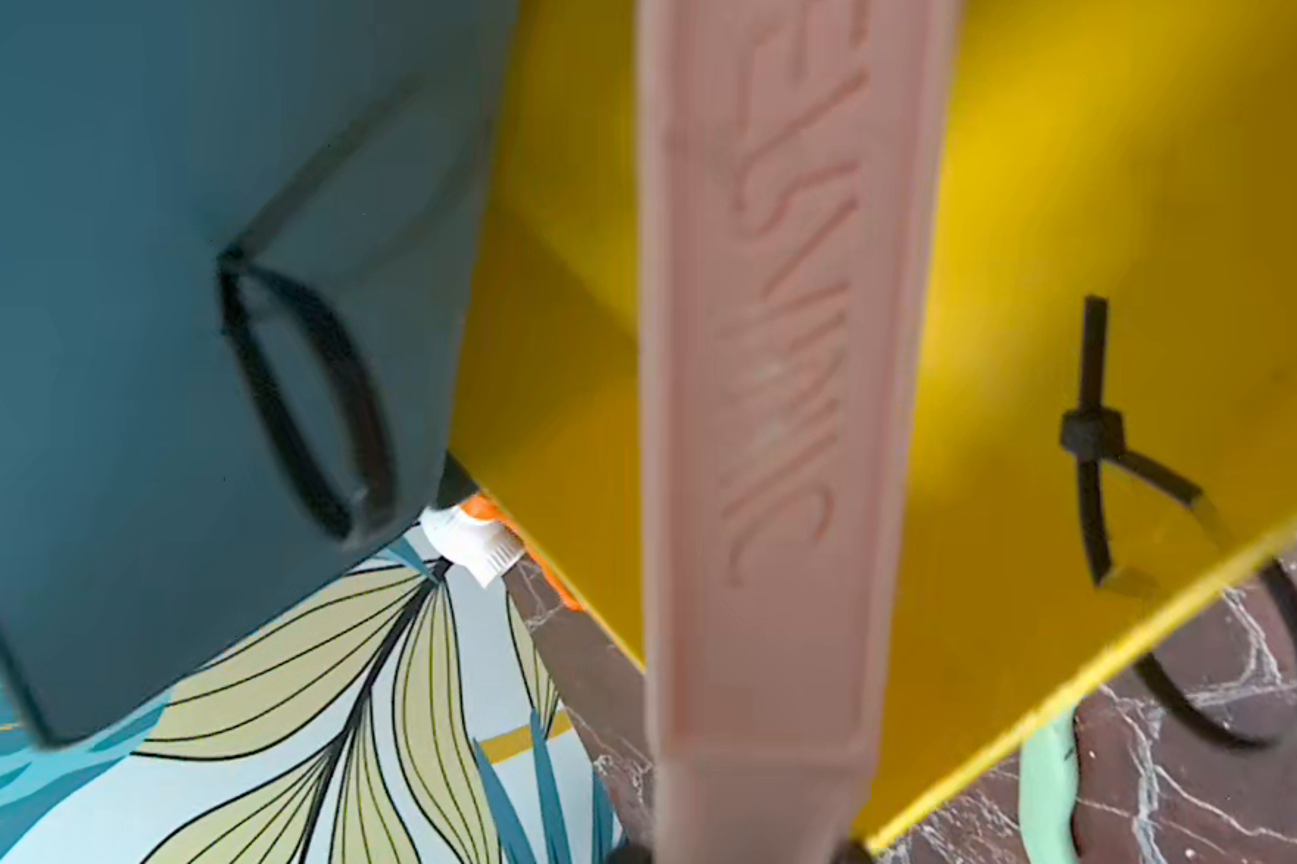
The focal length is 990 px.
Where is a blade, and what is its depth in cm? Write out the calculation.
Location: (780, 221)
Edges: (639, 320), (919, 350)
Size in pixels = sqrt((919 - 639)**2 + (350 - 320)**2) = 282 px
True size ~ 1.9 cm
Depth = focal length * true size / size in pixels = 990 * 1.9 / 282 = 6.7 cm
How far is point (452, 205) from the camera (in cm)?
14.3
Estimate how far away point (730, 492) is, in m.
0.072
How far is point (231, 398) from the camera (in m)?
0.137
